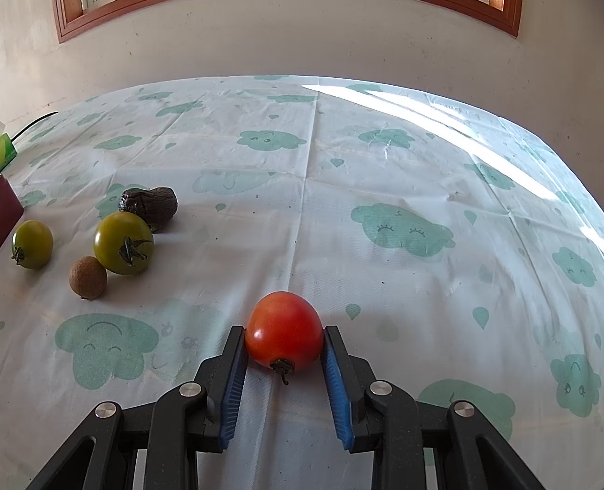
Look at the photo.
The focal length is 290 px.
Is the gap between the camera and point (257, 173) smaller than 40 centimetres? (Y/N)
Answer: Y
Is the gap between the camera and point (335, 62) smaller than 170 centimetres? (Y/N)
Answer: Y
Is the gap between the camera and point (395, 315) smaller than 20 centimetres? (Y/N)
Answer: Y
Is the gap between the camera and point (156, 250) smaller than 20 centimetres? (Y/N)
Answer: Y
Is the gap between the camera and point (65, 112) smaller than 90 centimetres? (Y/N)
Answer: Y
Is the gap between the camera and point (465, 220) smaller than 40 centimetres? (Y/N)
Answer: Y
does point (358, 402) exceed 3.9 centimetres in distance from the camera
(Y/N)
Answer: Y
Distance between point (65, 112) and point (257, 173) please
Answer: They're about 59.9 centimetres apart.
